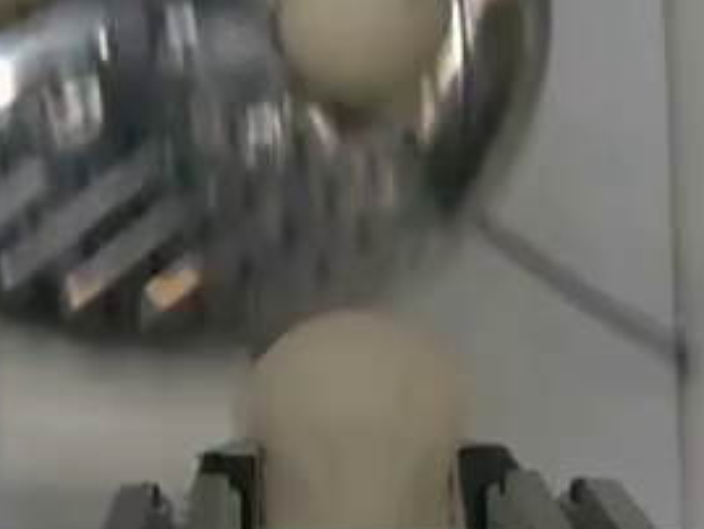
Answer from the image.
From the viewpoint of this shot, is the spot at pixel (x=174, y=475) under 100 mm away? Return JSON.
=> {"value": false}
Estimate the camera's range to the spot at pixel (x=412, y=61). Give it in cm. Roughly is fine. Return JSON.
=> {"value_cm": 35}
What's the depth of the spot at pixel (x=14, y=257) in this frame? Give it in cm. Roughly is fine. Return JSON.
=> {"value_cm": 33}
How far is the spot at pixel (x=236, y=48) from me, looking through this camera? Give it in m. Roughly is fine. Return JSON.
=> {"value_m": 0.37}
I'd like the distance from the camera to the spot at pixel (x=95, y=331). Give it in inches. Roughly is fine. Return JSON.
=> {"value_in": 13}
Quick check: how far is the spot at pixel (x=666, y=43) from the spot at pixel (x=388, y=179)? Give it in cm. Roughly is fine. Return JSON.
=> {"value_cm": 30}
